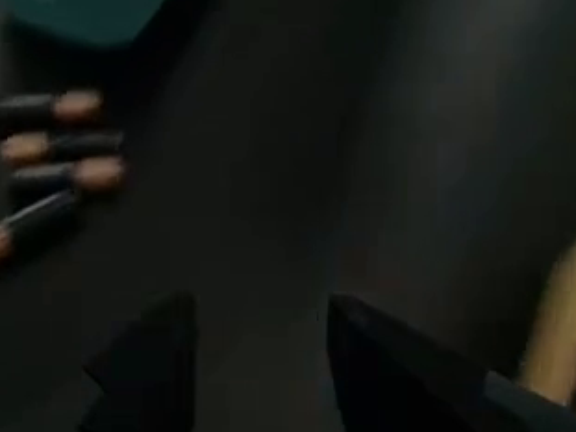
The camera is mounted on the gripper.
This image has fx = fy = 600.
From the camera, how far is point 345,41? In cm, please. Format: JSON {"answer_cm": 33.6}
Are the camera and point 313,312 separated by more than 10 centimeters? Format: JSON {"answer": true}
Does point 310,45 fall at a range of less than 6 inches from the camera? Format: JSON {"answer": false}
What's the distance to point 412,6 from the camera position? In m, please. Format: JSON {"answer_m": 0.358}
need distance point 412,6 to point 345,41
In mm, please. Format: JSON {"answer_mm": 53}
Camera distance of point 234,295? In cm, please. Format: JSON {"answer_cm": 24.9}
